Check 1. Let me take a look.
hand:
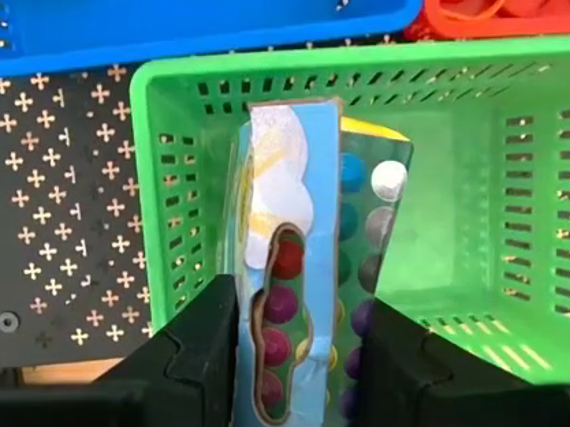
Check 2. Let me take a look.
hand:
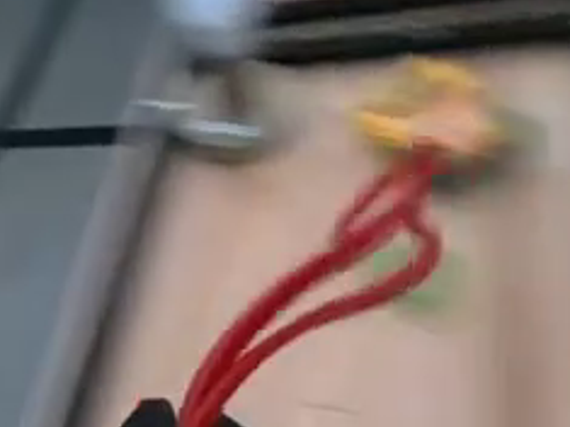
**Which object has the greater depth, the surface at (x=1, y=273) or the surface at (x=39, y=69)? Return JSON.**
{"value": "surface at (x=39, y=69)"}

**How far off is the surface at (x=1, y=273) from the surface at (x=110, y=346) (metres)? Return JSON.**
{"value_m": 1.333}

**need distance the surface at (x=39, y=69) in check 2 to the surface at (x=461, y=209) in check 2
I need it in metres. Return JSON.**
{"value_m": 1.909}

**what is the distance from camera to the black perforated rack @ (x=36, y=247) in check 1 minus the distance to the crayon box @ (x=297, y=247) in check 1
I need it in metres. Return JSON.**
{"value_m": 0.106}

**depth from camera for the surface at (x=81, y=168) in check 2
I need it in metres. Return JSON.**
{"value_m": 1.937}

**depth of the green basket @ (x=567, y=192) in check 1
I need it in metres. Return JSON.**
{"value_m": 0.162}

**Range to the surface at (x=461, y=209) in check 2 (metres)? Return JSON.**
{"value_m": 0.567}

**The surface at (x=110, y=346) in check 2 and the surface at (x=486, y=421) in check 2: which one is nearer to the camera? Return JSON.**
{"value": "surface at (x=486, y=421) in check 2"}

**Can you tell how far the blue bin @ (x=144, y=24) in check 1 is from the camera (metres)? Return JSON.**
{"value_m": 0.175}

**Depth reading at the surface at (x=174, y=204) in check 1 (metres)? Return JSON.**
{"value_m": 0.148}

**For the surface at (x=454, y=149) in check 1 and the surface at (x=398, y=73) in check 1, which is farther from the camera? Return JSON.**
{"value": "surface at (x=454, y=149) in check 1"}

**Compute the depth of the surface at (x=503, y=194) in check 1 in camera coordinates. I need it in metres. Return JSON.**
{"value_m": 0.189}

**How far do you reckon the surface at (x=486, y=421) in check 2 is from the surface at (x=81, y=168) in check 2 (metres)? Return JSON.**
{"value_m": 1.611}

